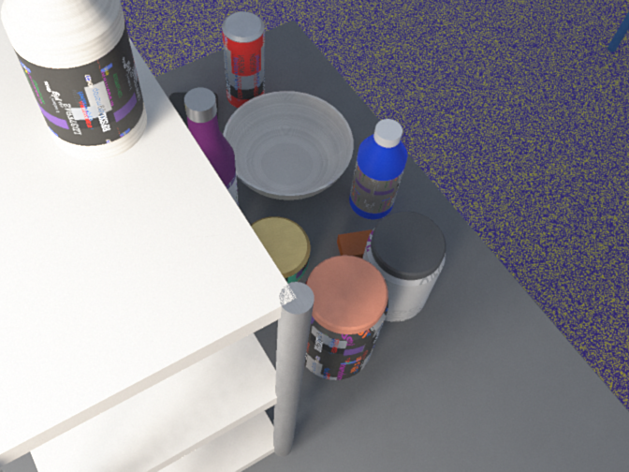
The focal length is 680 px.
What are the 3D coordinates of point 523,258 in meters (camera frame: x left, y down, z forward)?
(-0.554, 0.058, 1.811)

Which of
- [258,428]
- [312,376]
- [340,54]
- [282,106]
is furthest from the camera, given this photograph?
[340,54]

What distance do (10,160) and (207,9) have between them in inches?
75.29

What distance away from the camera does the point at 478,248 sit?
2.810 feet

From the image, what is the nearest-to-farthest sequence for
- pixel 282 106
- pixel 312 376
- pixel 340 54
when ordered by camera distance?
pixel 312 376 → pixel 282 106 → pixel 340 54

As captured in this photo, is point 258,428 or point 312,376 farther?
point 312,376

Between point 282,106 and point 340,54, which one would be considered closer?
point 282,106

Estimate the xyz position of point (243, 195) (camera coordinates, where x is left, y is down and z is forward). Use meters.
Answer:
(0.092, -0.053, 0.875)

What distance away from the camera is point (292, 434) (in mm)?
644

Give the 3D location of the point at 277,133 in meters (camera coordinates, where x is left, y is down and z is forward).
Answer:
(0.050, -0.139, 0.918)

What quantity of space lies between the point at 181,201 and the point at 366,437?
414mm

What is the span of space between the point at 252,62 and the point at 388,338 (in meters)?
0.387

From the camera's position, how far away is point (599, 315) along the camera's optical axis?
174.1 centimetres

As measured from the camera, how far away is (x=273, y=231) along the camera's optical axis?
31.88 inches

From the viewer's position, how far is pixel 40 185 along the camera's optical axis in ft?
1.379

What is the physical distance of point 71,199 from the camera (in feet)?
1.368

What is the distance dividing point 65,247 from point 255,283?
11.6 cm

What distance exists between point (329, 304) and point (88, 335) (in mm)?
305

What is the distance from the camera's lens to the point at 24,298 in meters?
0.382

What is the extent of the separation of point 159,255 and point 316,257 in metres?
0.445

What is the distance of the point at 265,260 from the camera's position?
0.404 metres

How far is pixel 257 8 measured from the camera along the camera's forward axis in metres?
2.221
